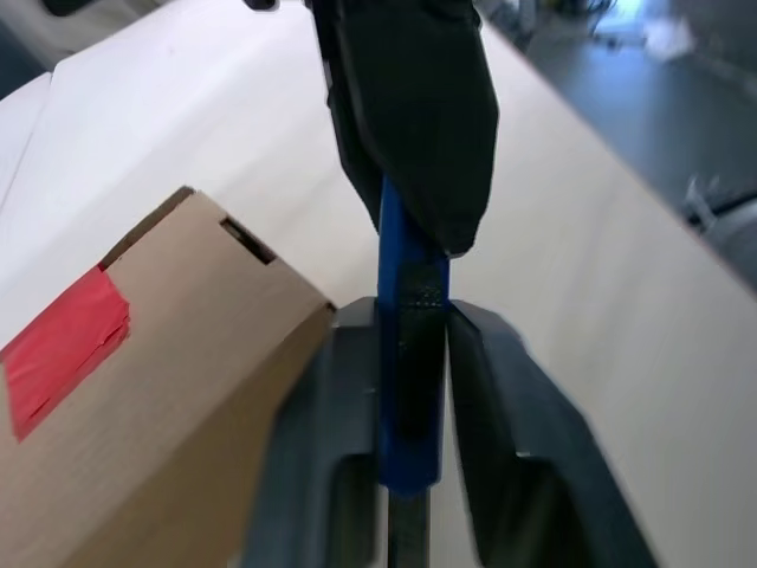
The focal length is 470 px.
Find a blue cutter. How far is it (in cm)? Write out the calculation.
Pixel: (401, 355)
Opposite edges: (413, 224), (413, 494)
Size in the image = 494 - 224 = 270 px
Physical size ~ 5.5 cm
Depth = focal length * physical size / size in the image = 470 * 5.5 / 270 = 9.6 cm
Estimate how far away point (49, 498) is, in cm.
9.6
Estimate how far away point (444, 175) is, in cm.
9.4
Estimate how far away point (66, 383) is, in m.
0.116
